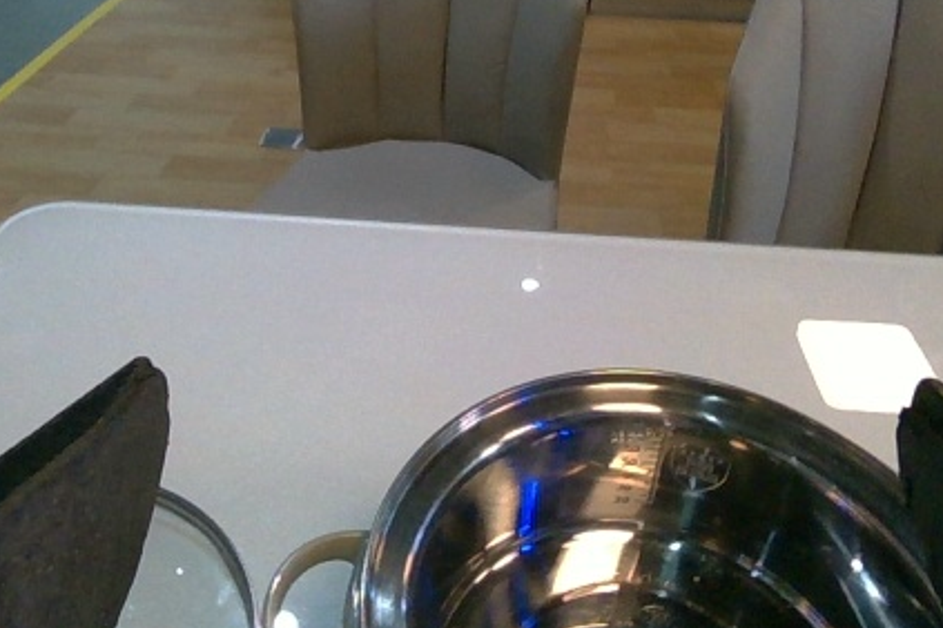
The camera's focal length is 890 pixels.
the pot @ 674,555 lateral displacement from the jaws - right: 3.9 in
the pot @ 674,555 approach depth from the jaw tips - 8.1 in
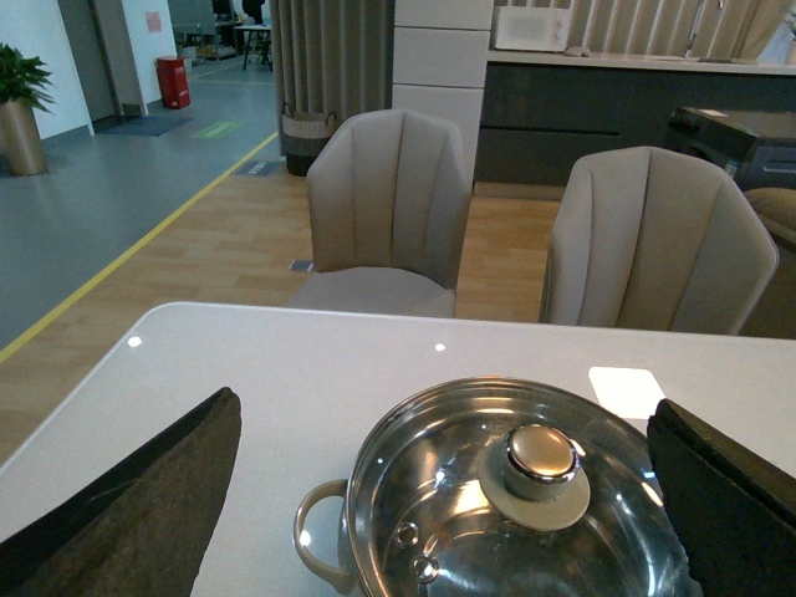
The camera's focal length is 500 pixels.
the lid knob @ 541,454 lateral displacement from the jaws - right: 3.1 in
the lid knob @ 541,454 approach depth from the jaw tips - 5.4 in
